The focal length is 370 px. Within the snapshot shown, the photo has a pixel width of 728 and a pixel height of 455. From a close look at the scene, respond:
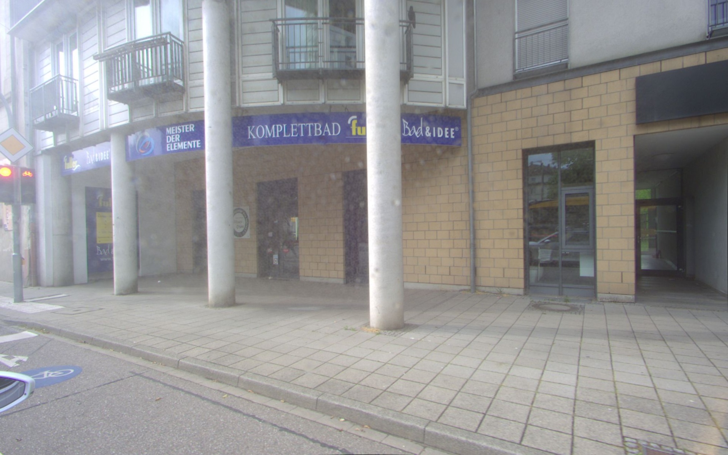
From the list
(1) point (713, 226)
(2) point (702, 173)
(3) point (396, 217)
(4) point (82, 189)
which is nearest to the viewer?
(3) point (396, 217)

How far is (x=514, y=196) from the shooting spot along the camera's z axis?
309 inches

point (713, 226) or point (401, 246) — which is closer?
point (401, 246)

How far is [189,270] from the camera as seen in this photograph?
13.9 m

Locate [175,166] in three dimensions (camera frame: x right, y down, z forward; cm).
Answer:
(-724, -251, 1426)

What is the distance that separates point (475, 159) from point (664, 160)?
4.50 metres

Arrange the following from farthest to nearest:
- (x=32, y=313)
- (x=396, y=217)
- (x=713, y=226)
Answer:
1. (x=713, y=226)
2. (x=32, y=313)
3. (x=396, y=217)

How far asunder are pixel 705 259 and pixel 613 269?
363 centimetres

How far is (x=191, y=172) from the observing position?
45.1ft

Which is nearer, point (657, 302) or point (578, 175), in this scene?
point (657, 302)

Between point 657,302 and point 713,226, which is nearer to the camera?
point 657,302

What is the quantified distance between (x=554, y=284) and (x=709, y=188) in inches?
165

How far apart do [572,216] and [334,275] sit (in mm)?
5935

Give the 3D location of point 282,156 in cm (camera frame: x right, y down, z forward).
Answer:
(-250, -229, 1133)

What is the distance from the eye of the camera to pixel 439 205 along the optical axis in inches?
343

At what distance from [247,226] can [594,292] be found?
9.78 meters

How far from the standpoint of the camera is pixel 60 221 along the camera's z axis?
1114 centimetres

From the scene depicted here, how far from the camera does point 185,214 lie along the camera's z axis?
13980 mm

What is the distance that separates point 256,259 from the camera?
1201 cm

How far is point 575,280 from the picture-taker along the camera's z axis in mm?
9188

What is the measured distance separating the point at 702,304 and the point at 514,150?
169 inches

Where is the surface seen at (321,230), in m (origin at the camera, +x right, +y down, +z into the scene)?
(-1.22, -0.11, 10.61)

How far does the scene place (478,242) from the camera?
27.1 feet
